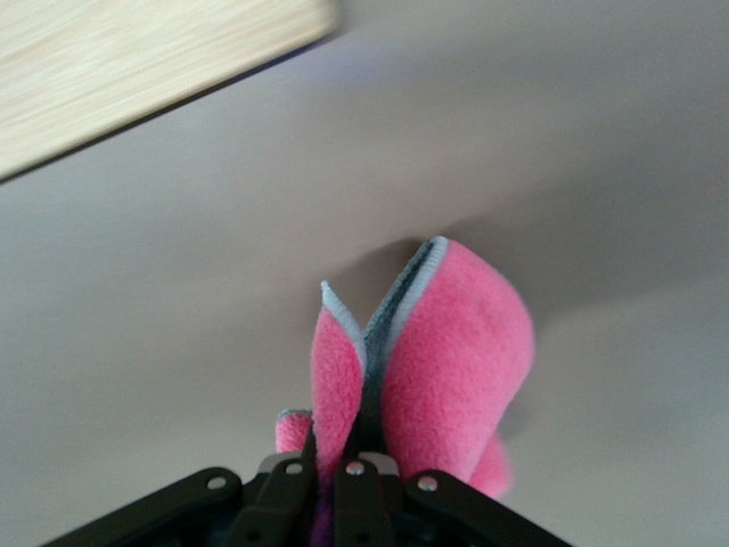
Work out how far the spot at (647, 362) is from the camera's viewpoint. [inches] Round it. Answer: Approximately 10 inches.
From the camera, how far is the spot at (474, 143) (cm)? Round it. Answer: Around 19 centimetres.
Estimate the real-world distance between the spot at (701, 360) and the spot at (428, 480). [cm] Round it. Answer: approx 22 centimetres
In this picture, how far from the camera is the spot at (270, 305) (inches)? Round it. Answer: Somewhere near 9 inches.
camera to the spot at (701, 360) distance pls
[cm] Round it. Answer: I'd estimate 24 centimetres.
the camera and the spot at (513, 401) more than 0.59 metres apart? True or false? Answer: False.
